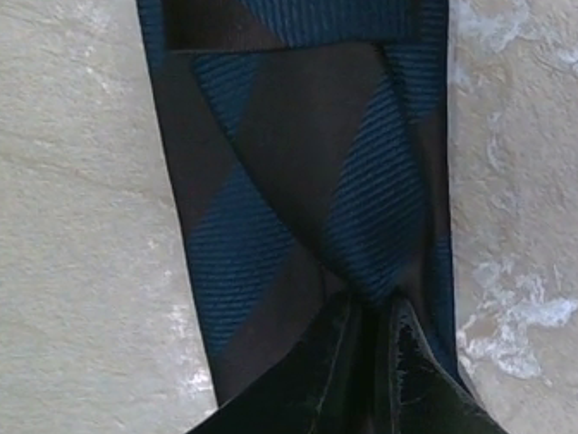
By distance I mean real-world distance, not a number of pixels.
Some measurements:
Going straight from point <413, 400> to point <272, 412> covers 0.017m.
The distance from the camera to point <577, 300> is 0.152m.
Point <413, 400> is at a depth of 0.089m.
